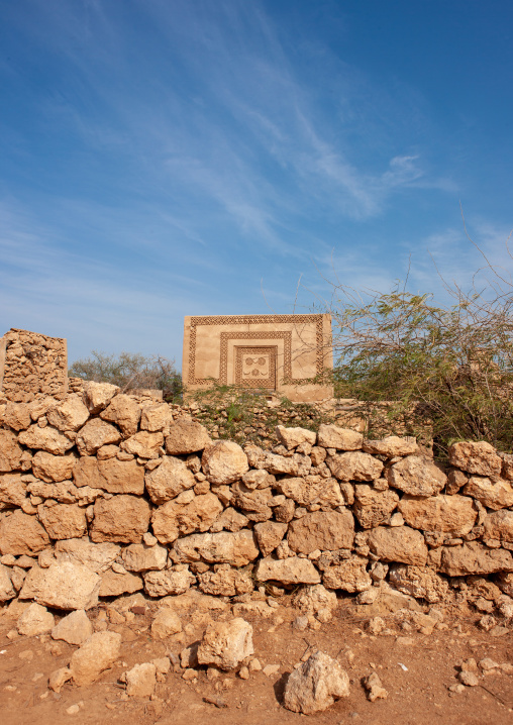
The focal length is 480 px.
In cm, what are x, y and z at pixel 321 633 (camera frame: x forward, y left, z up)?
(320, -43, -180)

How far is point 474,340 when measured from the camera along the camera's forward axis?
463 cm

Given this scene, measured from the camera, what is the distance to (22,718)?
2494 millimetres

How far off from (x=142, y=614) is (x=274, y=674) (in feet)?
3.59

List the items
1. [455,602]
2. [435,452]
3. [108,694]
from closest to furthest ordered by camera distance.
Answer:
[108,694] < [455,602] < [435,452]

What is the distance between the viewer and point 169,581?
11.4ft

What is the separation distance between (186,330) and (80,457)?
8554mm

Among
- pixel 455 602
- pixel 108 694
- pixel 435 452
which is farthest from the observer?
pixel 435 452

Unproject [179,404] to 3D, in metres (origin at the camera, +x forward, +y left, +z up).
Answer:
(10.98, 1.76, -0.96)

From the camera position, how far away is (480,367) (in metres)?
4.54

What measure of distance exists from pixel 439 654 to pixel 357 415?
2.90 m

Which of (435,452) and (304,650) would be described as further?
(435,452)

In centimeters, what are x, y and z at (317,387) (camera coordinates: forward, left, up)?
(1141, -145, -59)

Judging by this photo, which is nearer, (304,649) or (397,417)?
(304,649)

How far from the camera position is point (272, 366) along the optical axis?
1179 centimetres

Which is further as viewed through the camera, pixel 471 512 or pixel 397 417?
pixel 397 417

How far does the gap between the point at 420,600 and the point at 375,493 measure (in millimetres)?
827

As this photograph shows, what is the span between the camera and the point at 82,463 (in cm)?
365

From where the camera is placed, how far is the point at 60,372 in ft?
29.6

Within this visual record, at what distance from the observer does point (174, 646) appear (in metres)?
3.07

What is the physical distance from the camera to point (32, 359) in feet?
27.5

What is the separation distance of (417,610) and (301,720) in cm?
134

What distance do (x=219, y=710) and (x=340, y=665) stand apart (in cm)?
72
